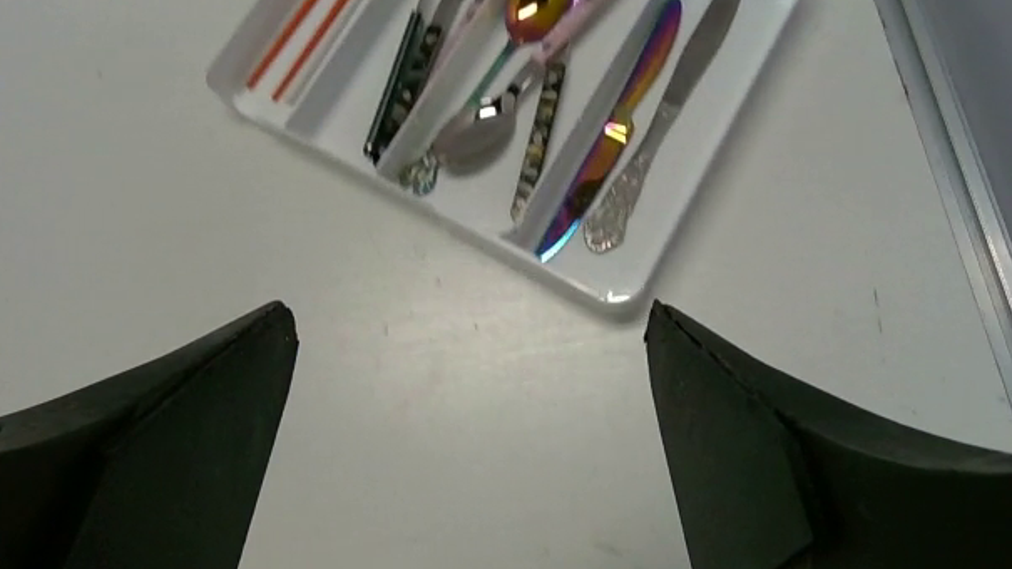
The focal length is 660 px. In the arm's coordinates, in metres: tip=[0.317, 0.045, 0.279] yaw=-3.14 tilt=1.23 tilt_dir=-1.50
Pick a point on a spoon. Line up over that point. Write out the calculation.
Spoon: pixel (475, 134)
Spot straight below the gripper: (567, 416)
Error right in the image ≈ -0.054 m
Error up in the image ≈ 0.181 m
Image right, in the arm's axes = (cos(yaw), sin(yaw)) = (cos(-3.14), sin(-3.14)) = (-1.000, -0.002)
Image up, in the arm's axes = (-sin(yaw), cos(yaw)) = (0.002, -1.000)
Move = error right * image right + error up * image up = -0.054 * (-1.000, -0.002) + 0.181 * (0.002, -1.000) = (0.054, -0.181) m
Target = tip + move = (0.317, 0.045) + (0.054, -0.181) = (0.371, -0.136) m
Distance to move = sqrt(0.054^2 + (-0.181)^2) = 0.189 m
Lined up to begin with (within 0.02 m)? 0.189 >= 0.02, so no
